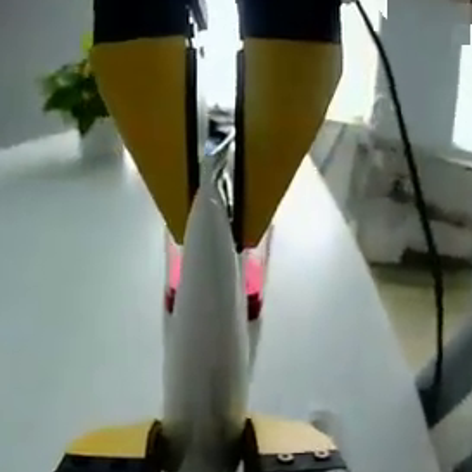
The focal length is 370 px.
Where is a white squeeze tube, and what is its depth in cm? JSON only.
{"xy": [208, 334], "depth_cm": 8.0}
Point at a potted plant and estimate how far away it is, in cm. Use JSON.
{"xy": [70, 89], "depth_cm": 87.5}
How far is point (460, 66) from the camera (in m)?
1.628
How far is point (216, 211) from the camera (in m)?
0.075
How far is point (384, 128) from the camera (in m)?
1.841
